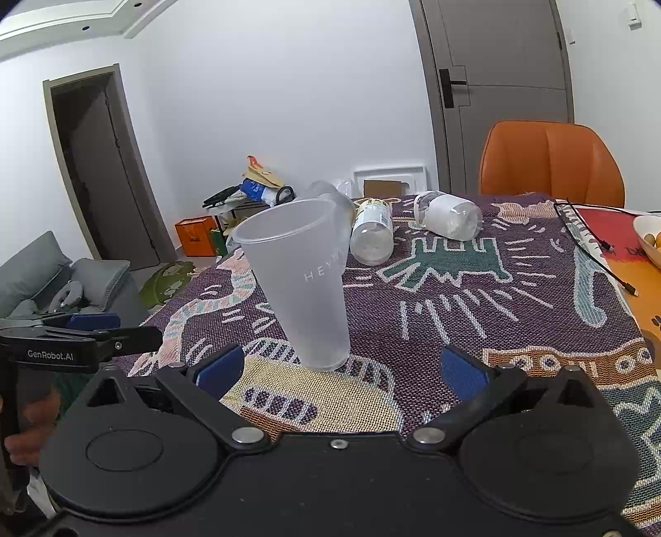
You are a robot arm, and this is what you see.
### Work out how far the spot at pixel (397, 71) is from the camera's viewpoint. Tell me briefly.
Roughly 139 cm.

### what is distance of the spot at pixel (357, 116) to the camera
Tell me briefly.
About 161 cm from the camera.

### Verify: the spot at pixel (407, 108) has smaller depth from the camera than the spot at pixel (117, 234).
yes

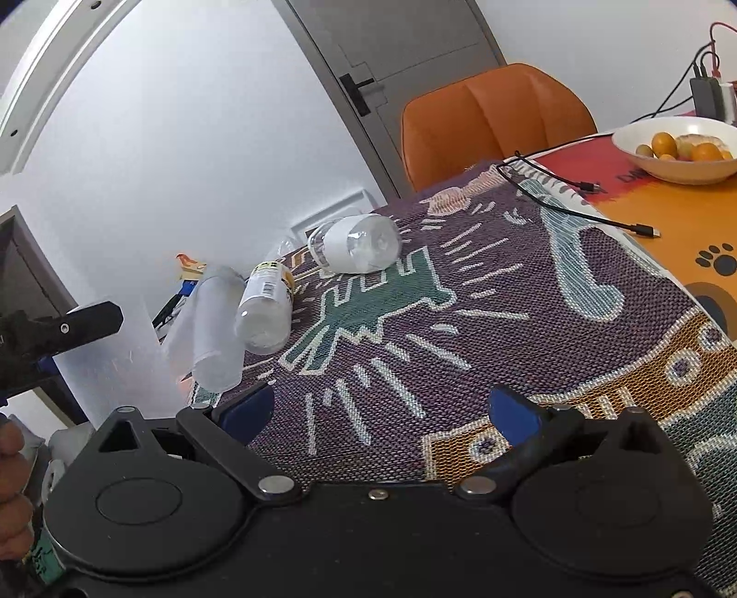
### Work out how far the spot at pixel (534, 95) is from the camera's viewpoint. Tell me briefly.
Roughly 60 cm.

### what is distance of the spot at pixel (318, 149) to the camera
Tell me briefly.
About 151 cm from the camera.

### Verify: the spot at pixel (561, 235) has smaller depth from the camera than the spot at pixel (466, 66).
yes

